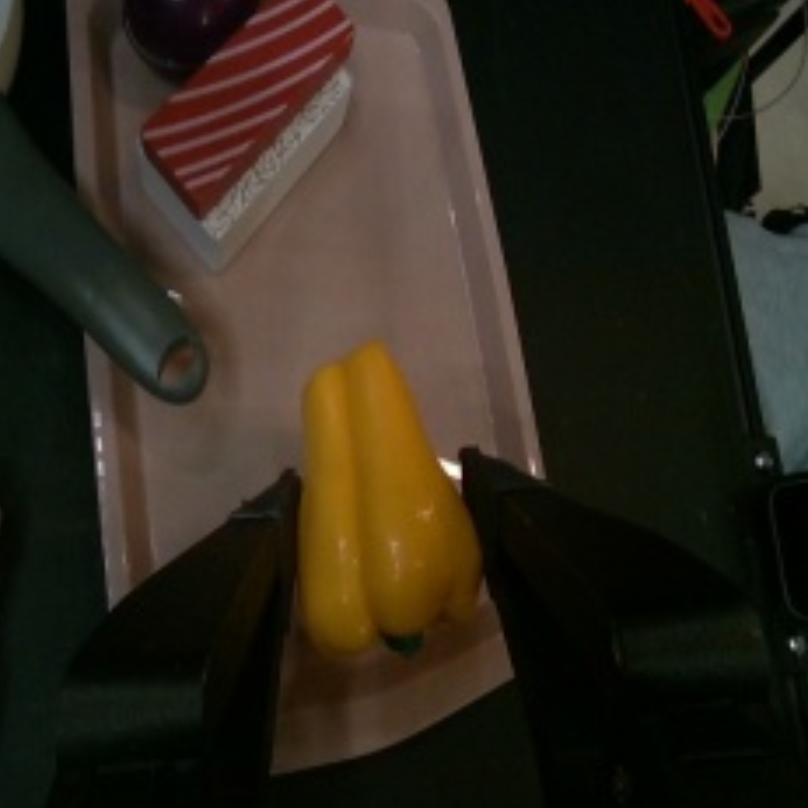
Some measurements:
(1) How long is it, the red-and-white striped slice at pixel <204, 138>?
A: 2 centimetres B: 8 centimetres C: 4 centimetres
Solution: B
